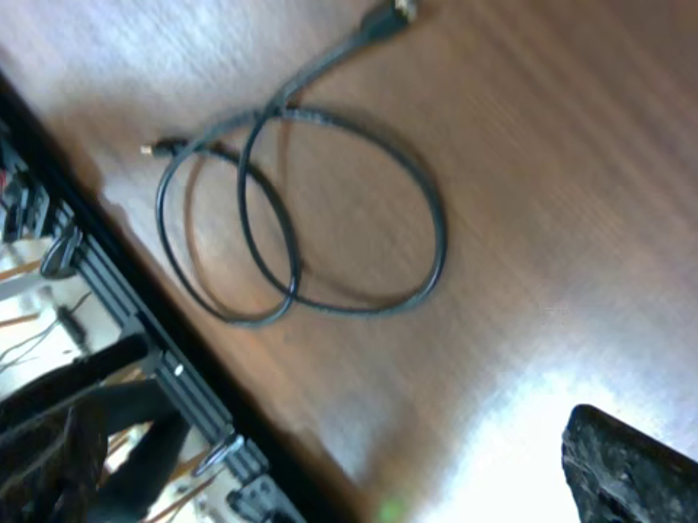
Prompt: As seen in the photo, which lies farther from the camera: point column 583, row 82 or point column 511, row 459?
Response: Point column 511, row 459.

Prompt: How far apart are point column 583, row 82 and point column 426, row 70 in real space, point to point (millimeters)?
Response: 72 millimetres.

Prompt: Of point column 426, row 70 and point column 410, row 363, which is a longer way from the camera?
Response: Point column 410, row 363.

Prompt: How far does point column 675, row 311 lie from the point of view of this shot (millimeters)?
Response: 210 millimetres.

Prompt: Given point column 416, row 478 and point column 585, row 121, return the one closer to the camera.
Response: Point column 585, row 121.

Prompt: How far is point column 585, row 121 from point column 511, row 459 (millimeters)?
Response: 193 millimetres.

